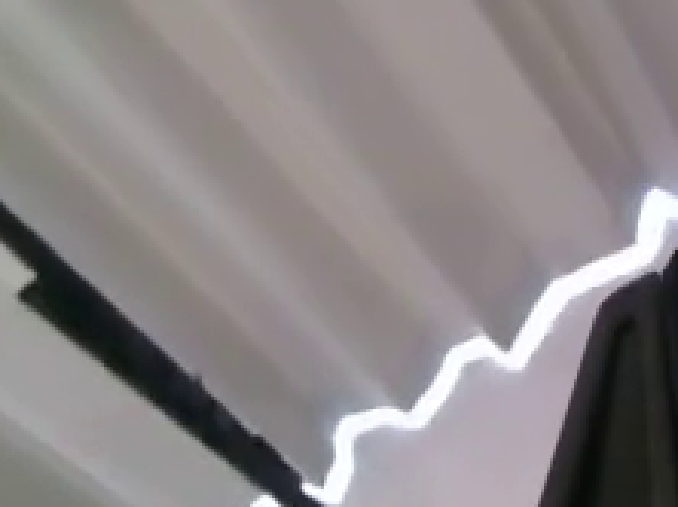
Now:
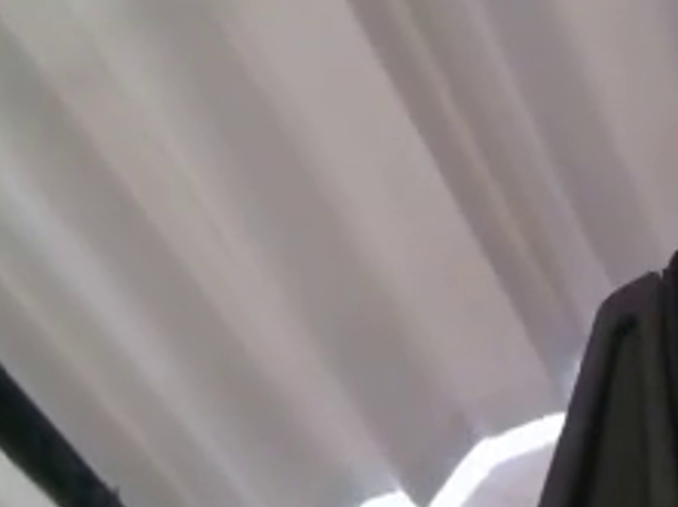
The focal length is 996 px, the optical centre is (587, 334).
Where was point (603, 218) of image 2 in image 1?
[674, 42]
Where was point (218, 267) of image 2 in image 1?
[282, 127]
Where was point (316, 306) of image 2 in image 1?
[384, 160]
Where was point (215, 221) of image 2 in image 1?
[272, 80]
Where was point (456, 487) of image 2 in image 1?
[535, 324]
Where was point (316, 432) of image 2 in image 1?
[399, 287]
